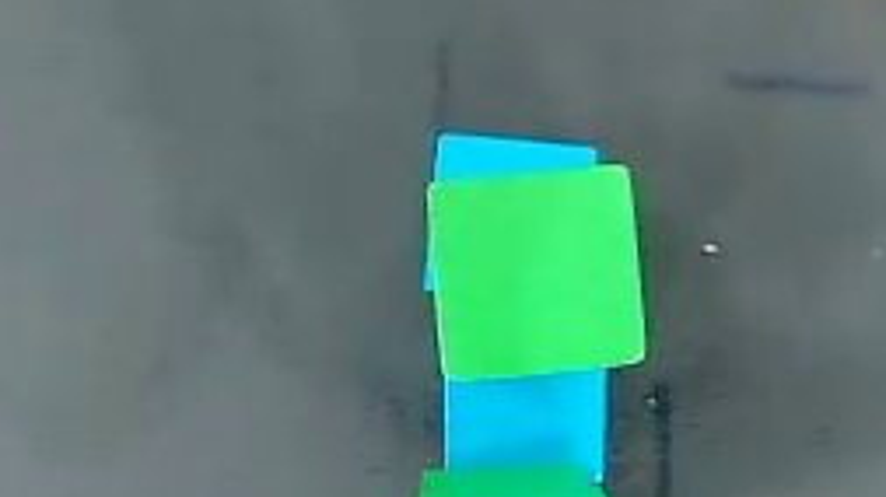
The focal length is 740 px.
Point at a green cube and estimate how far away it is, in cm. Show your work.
Location: (537, 267)
Edges: (437, 282), (639, 264)
Size in pixels = √((639 - 437)² + (282 - 264)²) = 203 px
Physical size ≈ 2.9 cm
Distance = focal length · physical size / size in pixels = 740 · 2.9 / 203 = 10.6 cm
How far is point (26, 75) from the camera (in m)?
0.156
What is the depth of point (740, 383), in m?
0.169
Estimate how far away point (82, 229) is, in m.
0.157
